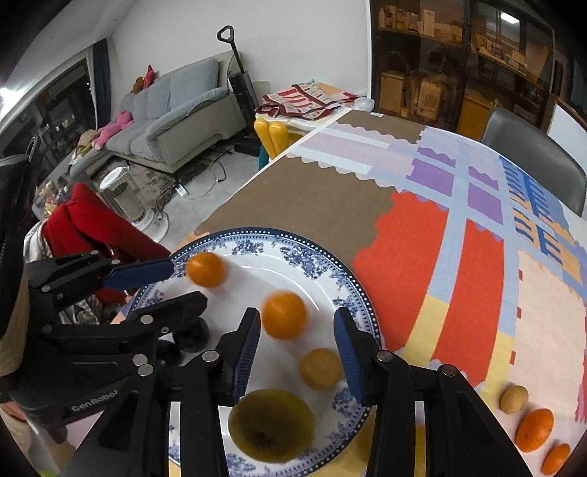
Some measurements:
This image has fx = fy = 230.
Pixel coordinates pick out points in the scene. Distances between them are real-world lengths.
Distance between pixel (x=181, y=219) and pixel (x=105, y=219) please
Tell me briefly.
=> About 1170 mm, straight-line.
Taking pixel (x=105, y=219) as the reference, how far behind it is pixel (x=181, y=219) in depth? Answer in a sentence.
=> Pixel (x=181, y=219) is 1069 mm farther back.
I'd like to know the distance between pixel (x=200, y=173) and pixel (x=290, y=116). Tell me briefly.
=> About 1012 mm.
